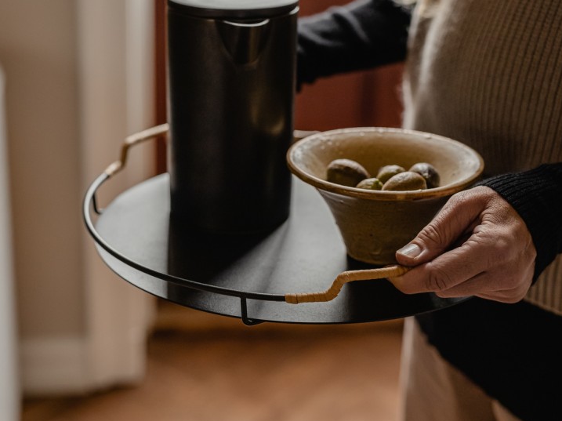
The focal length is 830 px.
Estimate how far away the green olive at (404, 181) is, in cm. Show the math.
Endpoints: (381, 187), (426, 185)
True span ≈ 3.3 cm
Apparent span = √((426 − 381)² + (187 − 185)²) = 45 px
Distance from the camera = focal length × true span ÷ apparent span = 830 × 3.3 ÷ 45 = 60.9 cm
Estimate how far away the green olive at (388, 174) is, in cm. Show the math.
Endpoints: (378, 181), (402, 166)
True span ≈ 2.2 cm
Apparent span = √((402 − 378)² + (181 − 166)²) = 28 px
Distance from the camera = focal length × true span ÷ apparent span = 830 × 2.2 ÷ 28 = 65.2 cm
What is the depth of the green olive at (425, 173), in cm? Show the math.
Endpoints: (416, 163), (439, 186)
True span ≈ 2.5 cm
Apparent span = √((439 − 416)² + (186 − 163)²) = 33 px
Distance from the camera = focal length × true span ÷ apparent span = 830 × 2.5 ÷ 33 = 62.9 cm
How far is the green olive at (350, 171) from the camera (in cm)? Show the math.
Endpoints: (327, 165), (369, 177)
True span ≈ 3.3 cm
Apparent span = √((369 − 327)² + (177 − 165)²) = 44 px
Distance from the camera = focal length × true span ÷ apparent span = 830 × 3.3 ÷ 44 = 62.2 cm
